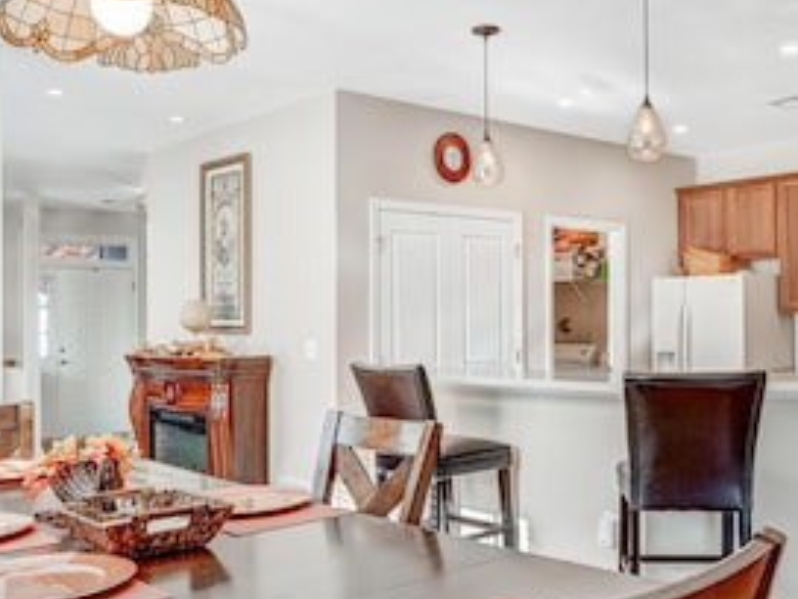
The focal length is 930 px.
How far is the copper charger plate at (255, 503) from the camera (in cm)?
207.2
